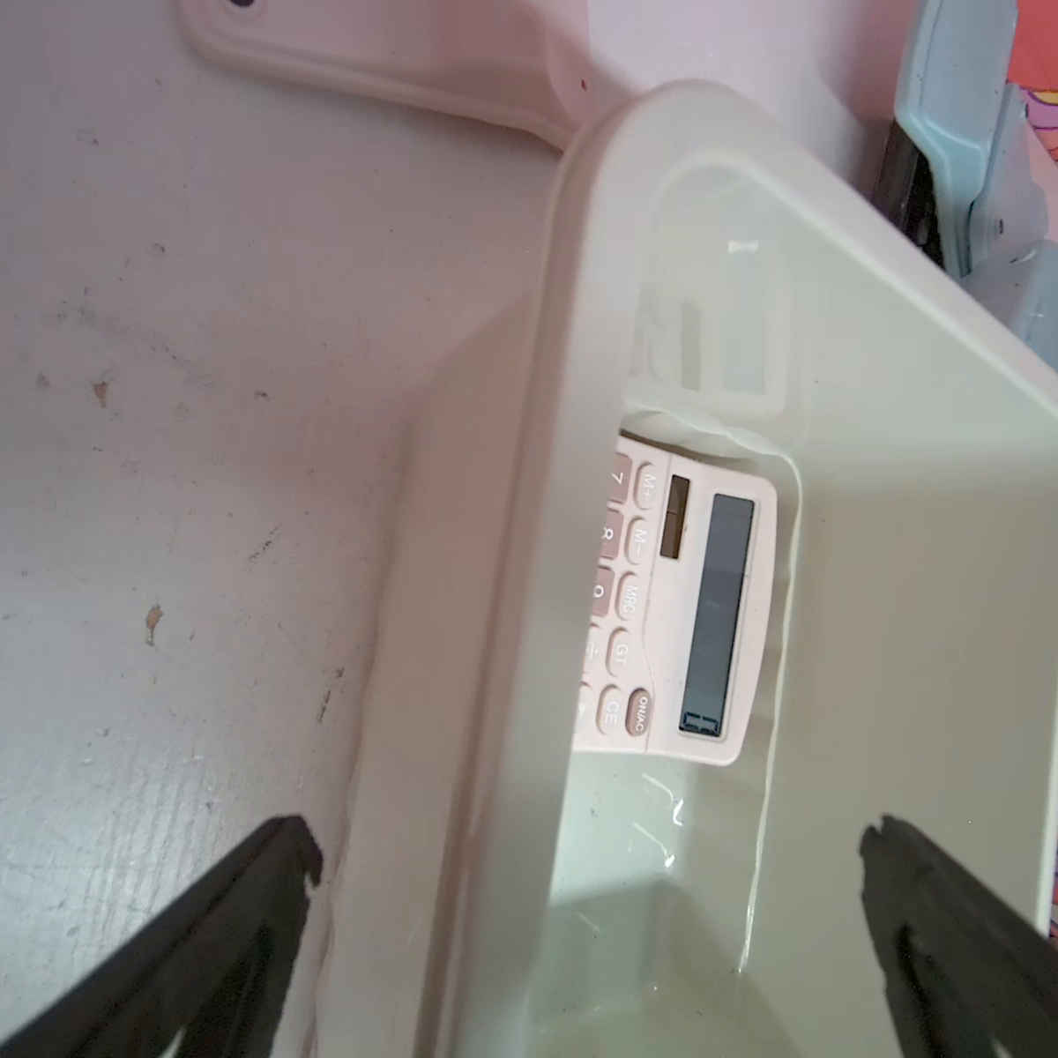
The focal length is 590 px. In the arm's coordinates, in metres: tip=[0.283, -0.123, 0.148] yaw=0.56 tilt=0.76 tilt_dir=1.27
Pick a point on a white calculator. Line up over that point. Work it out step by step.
White calculator: at (681, 597)
Where the gripper would land: (548, 827)
Gap right in the image: about 0.121 m
Gap up in the image: about 0.020 m
Image right, in the arm's axes = (cos(yaw), sin(yaw)) = (cos(0.56), sin(0.56)) = (0.847, 0.531)
Image up, in the arm's axes = (-sin(yaw), cos(yaw)) = (-0.531, 0.847)
Move = gap right * image right + gap up * image up = 0.121 * (0.847, 0.531) + 0.020 * (-0.531, 0.847) = (0.092, 0.081) m
Goal = tip + move = (0.283, -0.123) + (0.092, 0.081) = (0.375, -0.042) m
Length of the move = sqrt(0.092^2 + 0.081^2) = 0.123 m
Lined up before the move (within 0.02 m)? 0.123 >= 0.02, so no
